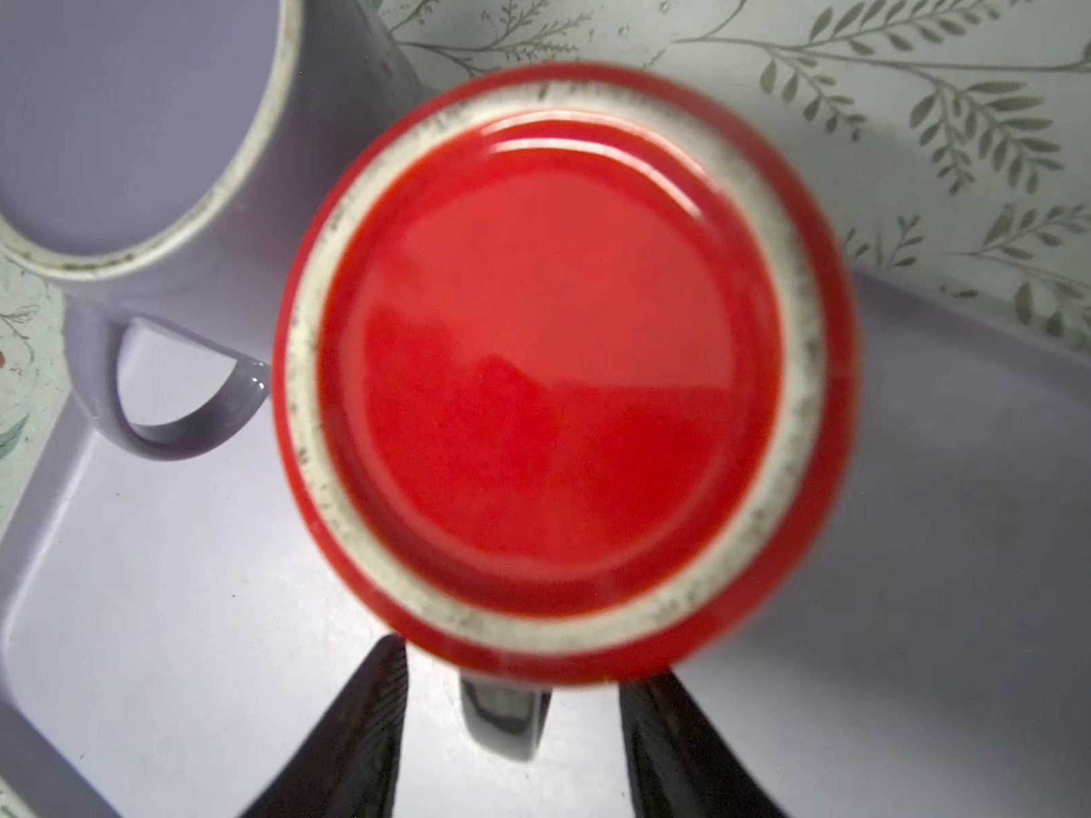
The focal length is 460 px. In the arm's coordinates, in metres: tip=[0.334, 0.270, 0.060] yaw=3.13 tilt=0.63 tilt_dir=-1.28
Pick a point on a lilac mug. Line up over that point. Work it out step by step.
Lilac mug: pixel (117, 128)
Where the gripper would land: (541, 596)
Gap right in the picture ≈ -0.060 m
Gap up in the picture ≈ 0.091 m
Picture right, in the arm's axes = (cos(yaw), sin(yaw)) = (cos(3.13), sin(3.13)) = (-1.000, 0.012)
Picture up, in the arm's axes = (-sin(yaw), cos(yaw)) = (-0.012, -1.000)
Move = gap right × picture right + gap up × picture up = -0.060 × (-1.000, 0.012) + 0.091 × (-0.012, -1.000) = (0.059, -0.092) m
Target = tip + move = (0.334, 0.270) + (0.059, -0.092) = (0.393, 0.178) m
Distance to move = √(0.059² + (-0.092)²) = 0.109 m
Lined up before moving (within 0.02 m)? 0.109 ≥ 0.02, so no
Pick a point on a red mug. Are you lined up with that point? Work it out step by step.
Red mug: pixel (557, 369)
Where the gripper would land: (541, 596)
Gap right in the picture ≈ 0.014 m
Gap up in the picture ≈ 0.049 m
Picture right, in the arm's axes = (cos(yaw), sin(yaw)) = (cos(3.13), sin(3.13)) = (-1.000, 0.012)
Picture up, in the arm's axes = (-sin(yaw), cos(yaw)) = (-0.012, -1.000)
Move = gap right × picture right + gap up × picture up = 0.014 × (-1.000, 0.012) + 0.049 × (-0.012, -1.000) = (-0.015, -0.049) m
Target = tip + move = (0.334, 0.270) + (-0.015, -0.049) = (0.319, 0.221) m
Distance to move = √((-0.015)² + (-0.049)²) = 0.051 m
Lined up (within 0.02 m)? 0.051 ≥ 0.02, so no
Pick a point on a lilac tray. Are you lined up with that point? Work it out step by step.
Lilac tray: pixel (946, 566)
Where the gripper would land: (541, 596)
Gap right in the picture ≈ 0.107 m
Gap up in the picture ≈ 0.013 m
Picture right, in the arm's axes = (cos(yaw), sin(yaw)) = (cos(3.13), sin(3.13)) = (-1.000, 0.012)
Picture up, in the arm's axes = (-sin(yaw), cos(yaw)) = (-0.012, -1.000)
Move = gap right × picture right + gap up × picture up = 0.107 × (-1.000, 0.012) + 0.013 × (-0.012, -1.000) = (-0.107, -0.012) m
Target = tip + move = (0.334, 0.270) + (-0.107, -0.012) = (0.227, 0.258) m
Distance to move = √((-0.107)² + (-0.012)²) = 0.108 m
Lined up (within 0.02 m)? 0.108 ≥ 0.02, so no
